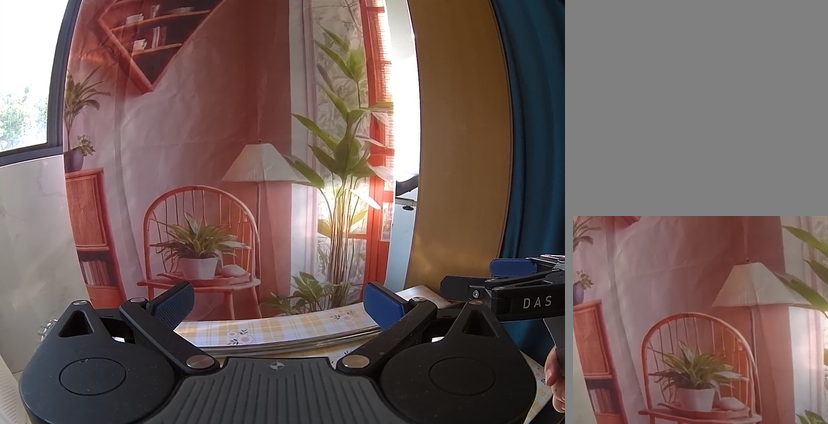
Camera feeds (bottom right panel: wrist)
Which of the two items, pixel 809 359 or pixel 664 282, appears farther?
pixel 664 282

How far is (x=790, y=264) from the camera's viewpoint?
2.544ft

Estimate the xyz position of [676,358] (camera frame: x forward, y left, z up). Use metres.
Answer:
(0.971, 0.081, -0.126)

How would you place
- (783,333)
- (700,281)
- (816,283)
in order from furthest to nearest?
(700,281) > (783,333) > (816,283)

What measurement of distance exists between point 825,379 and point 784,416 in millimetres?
183

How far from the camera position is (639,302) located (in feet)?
3.243

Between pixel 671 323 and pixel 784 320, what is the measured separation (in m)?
0.361

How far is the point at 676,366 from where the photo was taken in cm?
97.5

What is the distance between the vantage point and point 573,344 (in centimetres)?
136.3

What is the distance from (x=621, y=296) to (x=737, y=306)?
1.382 feet

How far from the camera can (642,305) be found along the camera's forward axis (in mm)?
987

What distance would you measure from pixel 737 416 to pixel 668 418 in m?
0.269

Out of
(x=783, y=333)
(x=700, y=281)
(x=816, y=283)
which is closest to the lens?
(x=816, y=283)

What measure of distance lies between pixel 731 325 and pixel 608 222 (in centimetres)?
58.5

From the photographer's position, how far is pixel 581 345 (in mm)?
1137

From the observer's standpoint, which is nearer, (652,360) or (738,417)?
(738,417)

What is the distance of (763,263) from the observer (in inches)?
31.69

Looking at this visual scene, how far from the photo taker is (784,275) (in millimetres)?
787

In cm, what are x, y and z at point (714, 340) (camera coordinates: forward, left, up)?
(90.5, -4.2, -6.4)

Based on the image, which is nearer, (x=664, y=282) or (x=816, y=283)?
(x=816, y=283)

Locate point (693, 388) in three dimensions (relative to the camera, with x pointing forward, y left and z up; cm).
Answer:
(96.5, 2.4, -22.6)

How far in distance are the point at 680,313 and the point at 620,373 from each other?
0.355 meters

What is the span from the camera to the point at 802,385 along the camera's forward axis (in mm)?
818
